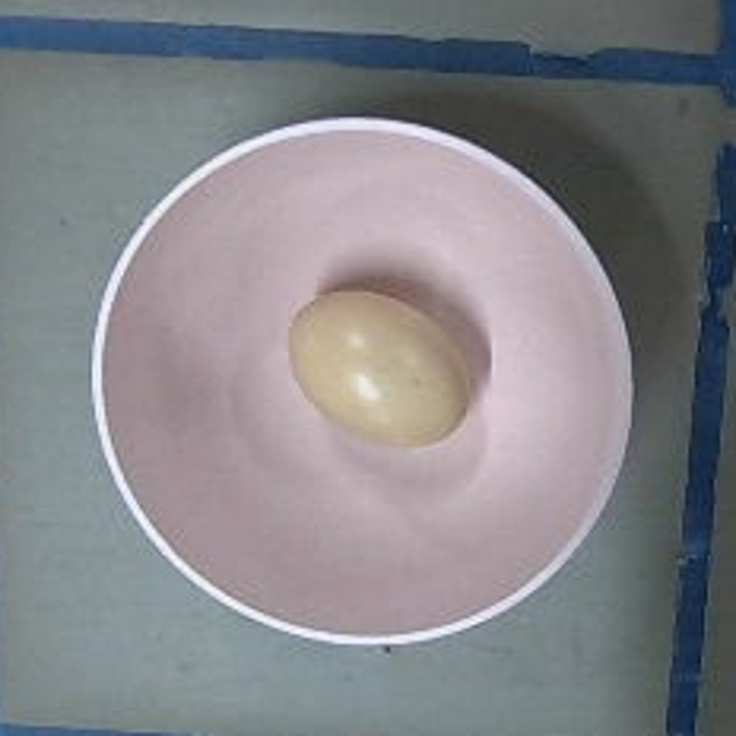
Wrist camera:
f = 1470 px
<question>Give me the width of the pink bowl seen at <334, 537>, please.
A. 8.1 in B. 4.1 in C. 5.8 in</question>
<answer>C</answer>
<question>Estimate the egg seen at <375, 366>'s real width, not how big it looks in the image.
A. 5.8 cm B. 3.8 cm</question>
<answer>A</answer>
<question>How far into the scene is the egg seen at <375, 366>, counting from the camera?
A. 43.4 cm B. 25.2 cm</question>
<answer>A</answer>
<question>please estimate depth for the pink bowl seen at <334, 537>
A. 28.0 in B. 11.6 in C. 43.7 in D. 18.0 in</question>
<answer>D</answer>
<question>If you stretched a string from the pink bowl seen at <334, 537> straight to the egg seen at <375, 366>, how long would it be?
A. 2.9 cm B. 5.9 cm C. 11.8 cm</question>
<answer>B</answer>
